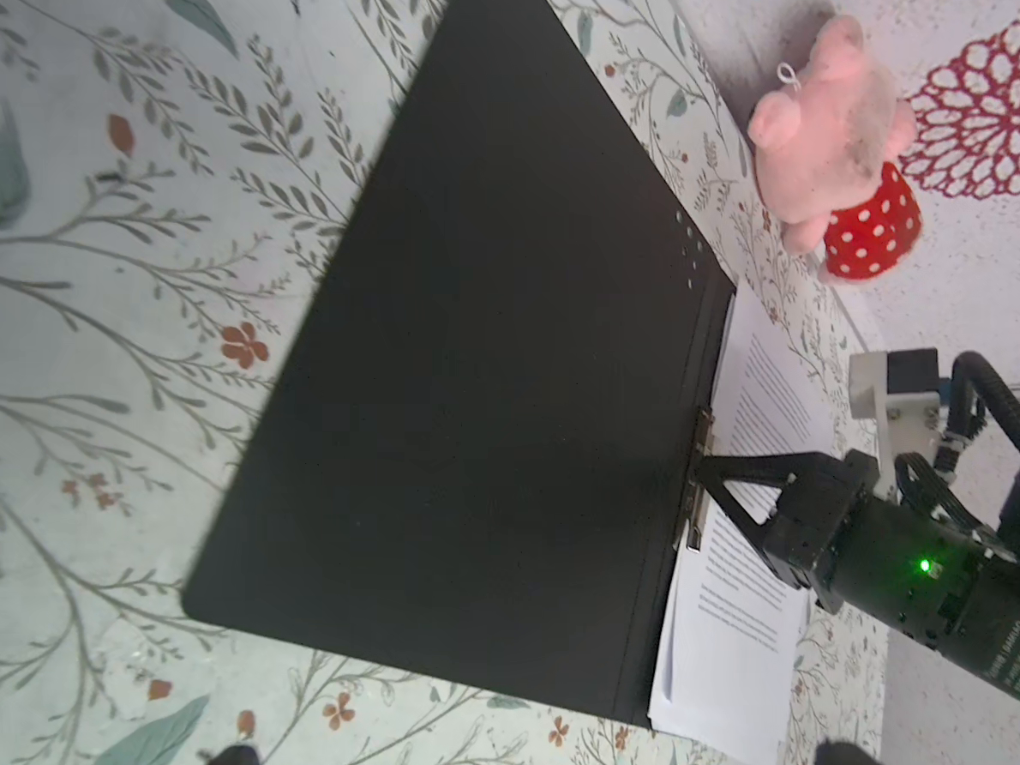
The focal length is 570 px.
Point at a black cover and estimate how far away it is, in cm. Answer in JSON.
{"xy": [445, 528], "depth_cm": 24.6}
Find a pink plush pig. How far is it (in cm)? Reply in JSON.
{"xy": [833, 124], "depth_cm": 41.8}
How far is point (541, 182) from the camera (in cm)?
29.6
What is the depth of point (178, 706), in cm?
17.6
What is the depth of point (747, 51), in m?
0.458
